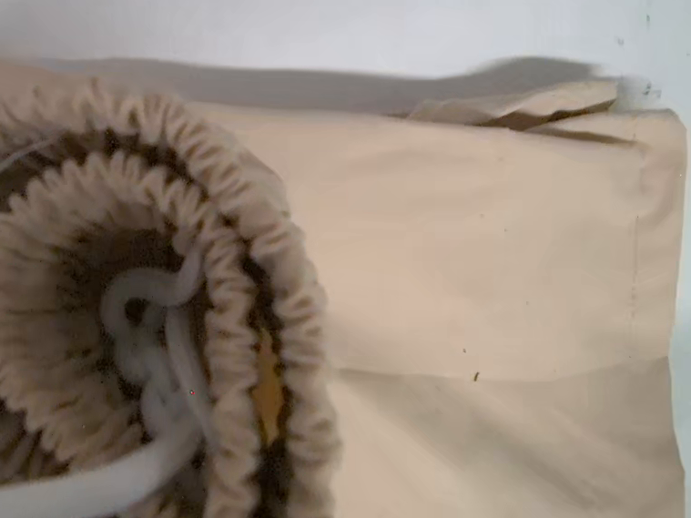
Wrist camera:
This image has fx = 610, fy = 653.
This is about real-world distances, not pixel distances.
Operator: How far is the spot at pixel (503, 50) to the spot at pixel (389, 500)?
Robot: 21 cm
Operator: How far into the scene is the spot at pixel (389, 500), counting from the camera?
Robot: 29 cm
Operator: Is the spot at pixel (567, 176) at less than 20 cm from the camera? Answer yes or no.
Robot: no
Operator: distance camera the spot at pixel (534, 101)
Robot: 34 cm
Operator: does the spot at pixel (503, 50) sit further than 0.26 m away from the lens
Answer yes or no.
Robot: yes
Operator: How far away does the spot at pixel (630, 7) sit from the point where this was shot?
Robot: 36 cm
